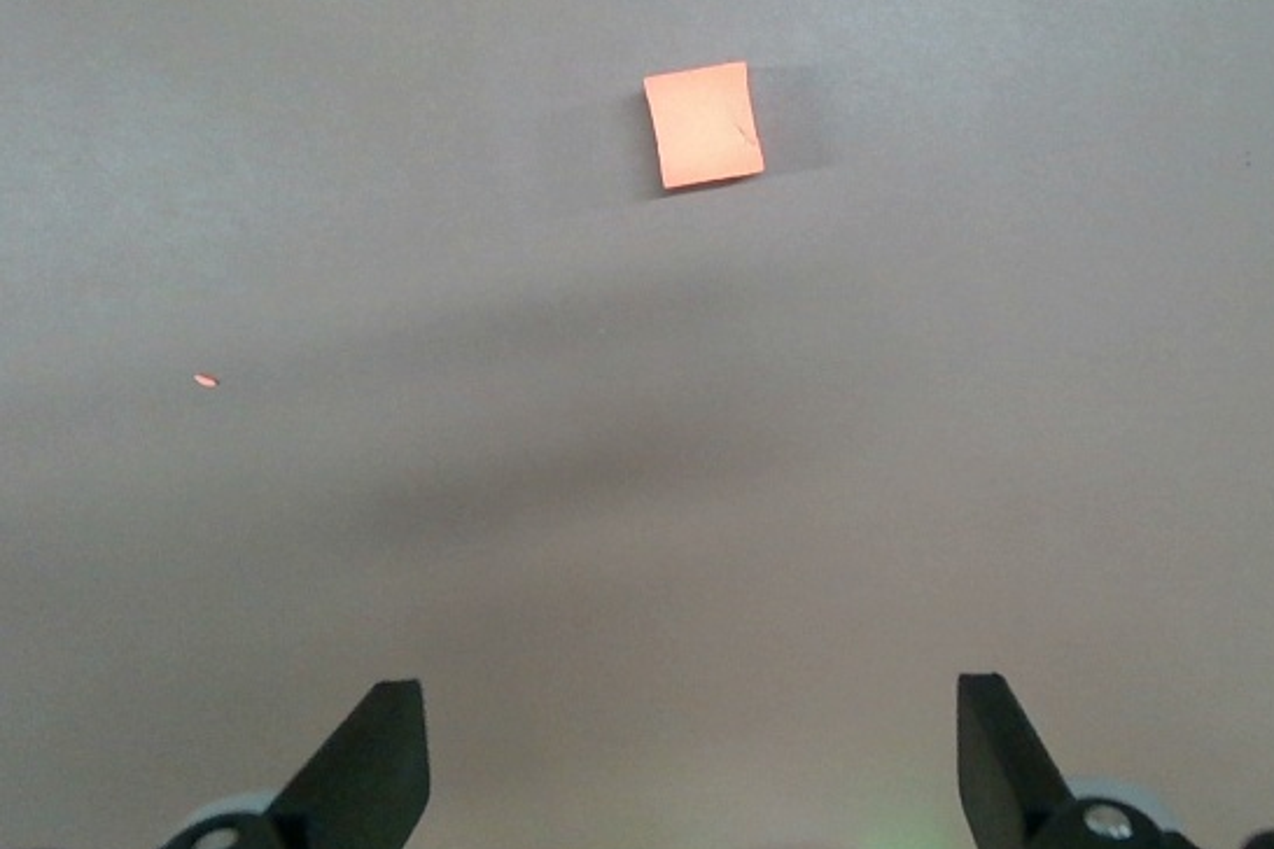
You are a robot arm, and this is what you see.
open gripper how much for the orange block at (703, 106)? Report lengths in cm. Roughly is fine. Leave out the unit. 6
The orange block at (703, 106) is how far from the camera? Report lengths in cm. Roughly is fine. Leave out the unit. 51
